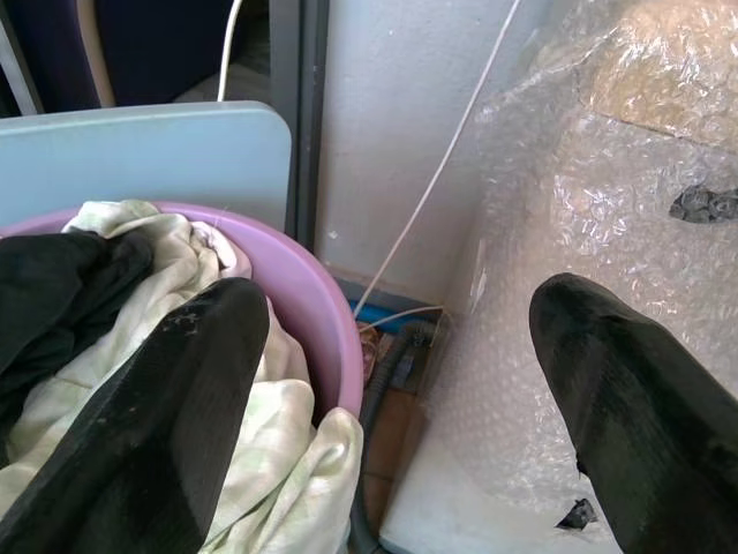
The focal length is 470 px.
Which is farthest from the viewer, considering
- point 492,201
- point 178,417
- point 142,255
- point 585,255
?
point 142,255

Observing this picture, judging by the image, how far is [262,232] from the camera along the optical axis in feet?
1.353

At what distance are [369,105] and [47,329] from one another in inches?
27.21

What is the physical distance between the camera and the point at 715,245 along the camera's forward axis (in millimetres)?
226

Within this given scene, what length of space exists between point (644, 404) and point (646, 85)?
0.198 m

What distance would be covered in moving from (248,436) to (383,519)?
0.559m

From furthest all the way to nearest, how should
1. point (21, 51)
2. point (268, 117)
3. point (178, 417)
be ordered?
point (21, 51)
point (268, 117)
point (178, 417)

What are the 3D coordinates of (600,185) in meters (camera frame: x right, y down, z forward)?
(0.115, -0.046, 0.237)

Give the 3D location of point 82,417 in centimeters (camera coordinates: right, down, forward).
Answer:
(-3.8, 1.9, 6.1)

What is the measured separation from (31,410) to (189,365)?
32.5 centimetres

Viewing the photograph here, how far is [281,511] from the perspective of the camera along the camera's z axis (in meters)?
0.245

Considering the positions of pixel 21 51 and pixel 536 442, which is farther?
pixel 21 51

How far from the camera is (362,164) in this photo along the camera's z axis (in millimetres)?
929

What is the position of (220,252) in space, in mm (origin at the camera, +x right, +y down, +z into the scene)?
(-135, -20, 415)

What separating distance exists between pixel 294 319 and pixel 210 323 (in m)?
0.348

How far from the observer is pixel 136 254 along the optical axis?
36.3cm

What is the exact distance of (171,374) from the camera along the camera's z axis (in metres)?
0.064

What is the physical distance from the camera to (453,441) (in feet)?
1.309

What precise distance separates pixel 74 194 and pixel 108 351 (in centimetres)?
17.3

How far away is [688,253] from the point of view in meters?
0.232

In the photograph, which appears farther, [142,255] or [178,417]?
[142,255]

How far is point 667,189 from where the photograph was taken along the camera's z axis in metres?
0.223
